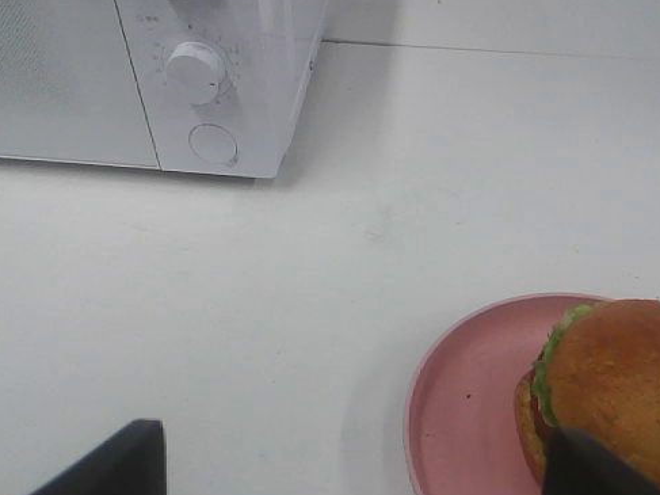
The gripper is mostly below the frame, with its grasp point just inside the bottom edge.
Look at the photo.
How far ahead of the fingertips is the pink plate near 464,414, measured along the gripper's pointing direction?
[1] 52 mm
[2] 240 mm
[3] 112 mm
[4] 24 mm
[2] 240 mm
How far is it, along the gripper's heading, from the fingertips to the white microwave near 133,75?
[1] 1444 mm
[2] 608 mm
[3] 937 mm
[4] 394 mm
[4] 394 mm
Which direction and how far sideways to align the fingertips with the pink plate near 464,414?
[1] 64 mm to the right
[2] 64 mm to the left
[1] 64 mm to the right
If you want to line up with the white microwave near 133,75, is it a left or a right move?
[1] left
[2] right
[1] left
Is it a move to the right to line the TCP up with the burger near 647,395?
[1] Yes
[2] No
[1] Yes
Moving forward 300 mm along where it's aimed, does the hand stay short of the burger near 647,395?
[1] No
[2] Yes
[1] No
